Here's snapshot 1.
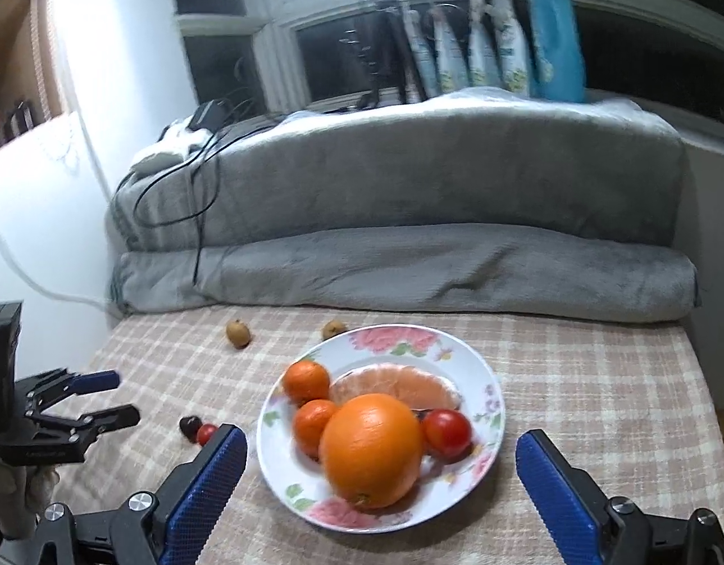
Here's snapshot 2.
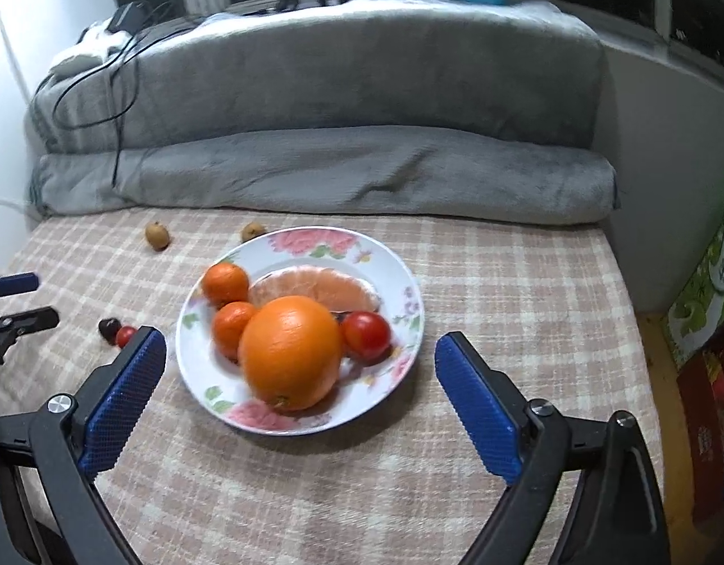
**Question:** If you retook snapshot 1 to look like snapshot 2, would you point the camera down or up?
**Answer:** Down.

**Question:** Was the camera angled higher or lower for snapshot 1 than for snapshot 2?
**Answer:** Higher.

